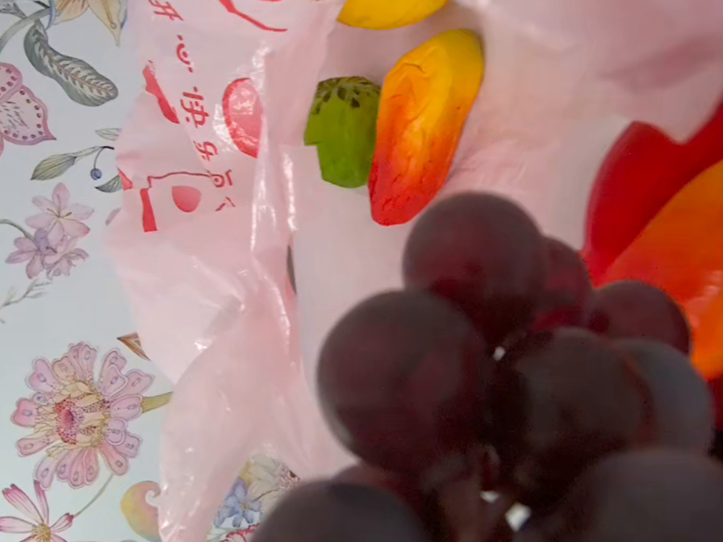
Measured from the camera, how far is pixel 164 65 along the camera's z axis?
300 millimetres

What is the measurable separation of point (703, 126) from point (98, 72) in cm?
65.9

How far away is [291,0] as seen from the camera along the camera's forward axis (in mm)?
231

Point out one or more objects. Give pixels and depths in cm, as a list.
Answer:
- green bumpy ball [342,129]: 34.3 cm
- orange mango [423,121]: 30.2 cm

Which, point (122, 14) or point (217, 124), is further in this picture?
point (122, 14)

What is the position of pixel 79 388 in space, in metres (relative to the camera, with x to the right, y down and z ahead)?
(-0.322, 0.127, 0.614)

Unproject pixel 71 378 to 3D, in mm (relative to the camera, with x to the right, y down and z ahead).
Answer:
(-330, 116, 612)

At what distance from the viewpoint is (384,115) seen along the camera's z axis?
32.2 centimetres

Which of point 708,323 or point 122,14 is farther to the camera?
point 122,14

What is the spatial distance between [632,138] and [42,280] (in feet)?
2.046

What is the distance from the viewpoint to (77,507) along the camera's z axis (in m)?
0.606

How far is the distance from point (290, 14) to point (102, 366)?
518 mm

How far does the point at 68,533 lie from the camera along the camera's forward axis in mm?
600

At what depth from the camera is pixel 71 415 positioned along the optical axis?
60.9 cm

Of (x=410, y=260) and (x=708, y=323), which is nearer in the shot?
(x=410, y=260)

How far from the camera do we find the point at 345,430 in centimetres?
7.2

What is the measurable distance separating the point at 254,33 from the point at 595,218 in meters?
0.169

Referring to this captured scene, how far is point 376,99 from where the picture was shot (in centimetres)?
35.3
